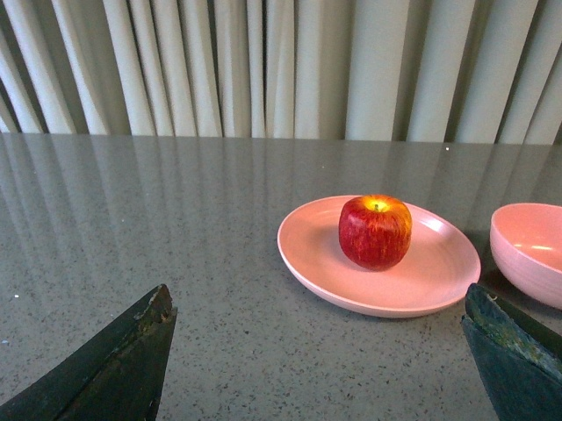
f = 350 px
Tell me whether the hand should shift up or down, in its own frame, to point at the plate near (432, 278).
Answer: Down.
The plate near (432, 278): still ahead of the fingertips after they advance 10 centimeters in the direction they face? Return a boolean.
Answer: True
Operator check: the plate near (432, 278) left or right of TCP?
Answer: Right.
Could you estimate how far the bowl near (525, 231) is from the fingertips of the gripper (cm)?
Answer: ~36.5 centimeters.
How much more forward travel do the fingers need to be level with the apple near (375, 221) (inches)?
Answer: ~7.5 inches.
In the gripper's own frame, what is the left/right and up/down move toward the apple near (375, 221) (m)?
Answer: Right: 0.075 meters / down: 0.091 meters.
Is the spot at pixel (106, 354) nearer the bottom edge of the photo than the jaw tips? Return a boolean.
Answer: True.
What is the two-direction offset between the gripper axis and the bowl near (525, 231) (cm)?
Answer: Right: 25.1 centimeters / down: 13.0 centimeters.
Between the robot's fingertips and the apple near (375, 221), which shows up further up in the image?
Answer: The apple near (375, 221).
